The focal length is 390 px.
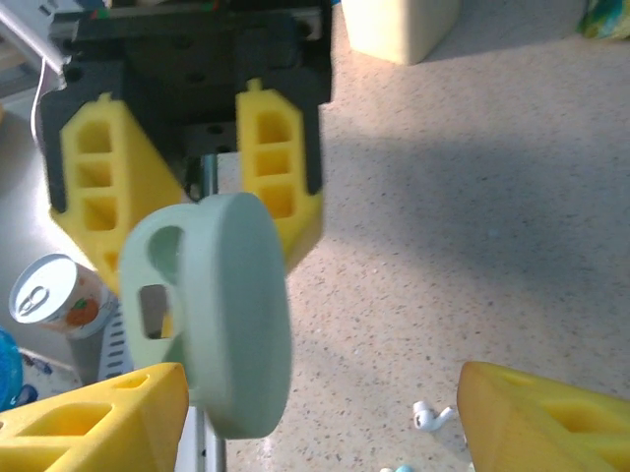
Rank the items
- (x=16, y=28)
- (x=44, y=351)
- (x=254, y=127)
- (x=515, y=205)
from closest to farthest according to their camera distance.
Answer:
(x=254, y=127), (x=16, y=28), (x=515, y=205), (x=44, y=351)

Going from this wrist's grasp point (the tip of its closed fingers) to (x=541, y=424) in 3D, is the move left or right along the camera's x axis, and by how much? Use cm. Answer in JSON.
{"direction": "right", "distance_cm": 3.5}

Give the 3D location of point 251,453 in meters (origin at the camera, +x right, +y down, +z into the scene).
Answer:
(-0.055, 0.183, 0.326)

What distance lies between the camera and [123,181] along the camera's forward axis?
11.6 cm

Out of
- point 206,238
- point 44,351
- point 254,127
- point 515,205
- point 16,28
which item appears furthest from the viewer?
point 44,351

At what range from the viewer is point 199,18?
120 millimetres

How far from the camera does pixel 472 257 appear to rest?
0.365 meters

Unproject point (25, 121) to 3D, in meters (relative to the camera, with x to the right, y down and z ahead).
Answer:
(-0.496, -0.202, 0.649)

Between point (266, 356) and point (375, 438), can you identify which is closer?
point (266, 356)

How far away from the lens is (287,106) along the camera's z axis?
4.59 inches

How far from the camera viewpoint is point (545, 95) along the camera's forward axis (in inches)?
17.07

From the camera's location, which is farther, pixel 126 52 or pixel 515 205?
pixel 515 205

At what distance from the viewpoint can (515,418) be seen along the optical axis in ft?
0.222

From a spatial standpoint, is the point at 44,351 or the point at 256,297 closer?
the point at 256,297

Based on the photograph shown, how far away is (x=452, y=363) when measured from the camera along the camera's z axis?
1.068ft

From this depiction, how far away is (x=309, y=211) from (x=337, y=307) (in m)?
0.267

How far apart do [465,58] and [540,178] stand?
0.202 metres

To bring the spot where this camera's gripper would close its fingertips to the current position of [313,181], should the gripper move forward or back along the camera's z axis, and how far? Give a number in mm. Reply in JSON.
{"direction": "forward", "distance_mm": 24}

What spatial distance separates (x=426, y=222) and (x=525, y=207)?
0.095 m

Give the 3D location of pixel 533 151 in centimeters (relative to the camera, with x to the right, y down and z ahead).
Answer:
(22.9, -9.3, 40.3)

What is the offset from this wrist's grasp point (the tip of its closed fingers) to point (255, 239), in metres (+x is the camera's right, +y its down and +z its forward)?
(-0.016, -0.035, 0.002)

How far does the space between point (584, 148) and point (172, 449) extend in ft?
1.496

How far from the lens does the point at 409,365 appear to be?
33.2cm

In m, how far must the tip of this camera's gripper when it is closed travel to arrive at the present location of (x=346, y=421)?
0.259

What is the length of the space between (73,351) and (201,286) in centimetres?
42.6

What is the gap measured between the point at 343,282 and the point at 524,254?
0.171 metres

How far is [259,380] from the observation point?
0.092m
